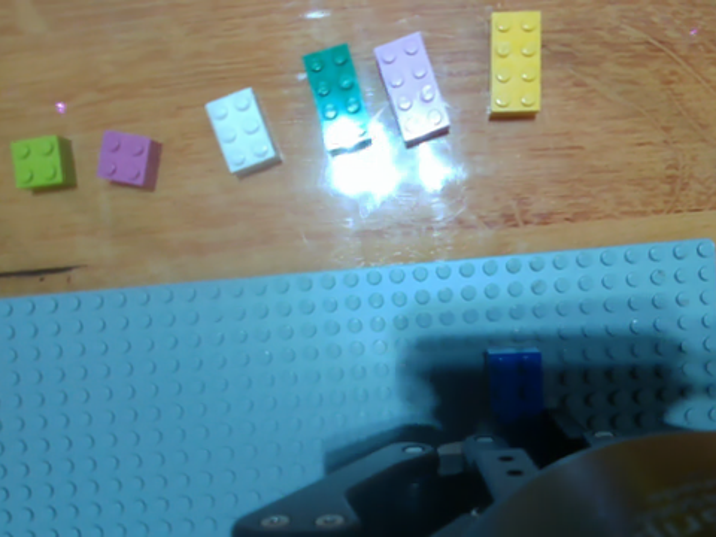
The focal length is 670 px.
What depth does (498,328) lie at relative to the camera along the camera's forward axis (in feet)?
0.748

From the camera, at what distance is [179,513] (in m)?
0.239

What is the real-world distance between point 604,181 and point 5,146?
0.209 m

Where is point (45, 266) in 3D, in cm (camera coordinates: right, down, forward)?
(-10.9, -0.1, 24.6)

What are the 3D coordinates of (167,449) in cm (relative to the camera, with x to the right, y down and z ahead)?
(-6.6, 6.3, 23.9)

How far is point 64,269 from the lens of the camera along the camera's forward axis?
245 mm

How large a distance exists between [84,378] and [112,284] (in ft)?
0.111

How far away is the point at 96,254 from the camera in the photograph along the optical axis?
24.4 cm

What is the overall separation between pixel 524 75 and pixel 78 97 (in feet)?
0.504

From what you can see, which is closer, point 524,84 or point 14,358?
point 524,84

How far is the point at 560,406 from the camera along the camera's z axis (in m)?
0.227

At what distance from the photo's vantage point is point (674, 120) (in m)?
0.226

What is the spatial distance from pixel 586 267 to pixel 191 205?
0.455 feet

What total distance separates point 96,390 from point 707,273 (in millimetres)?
213

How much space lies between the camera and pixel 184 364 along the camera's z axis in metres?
0.238

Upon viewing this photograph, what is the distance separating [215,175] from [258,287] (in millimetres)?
42

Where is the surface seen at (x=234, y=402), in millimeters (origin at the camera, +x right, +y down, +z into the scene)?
(-42, 46, 237)

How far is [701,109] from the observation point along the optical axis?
22.5cm

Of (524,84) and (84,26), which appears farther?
(84,26)

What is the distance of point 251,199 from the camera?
239 millimetres
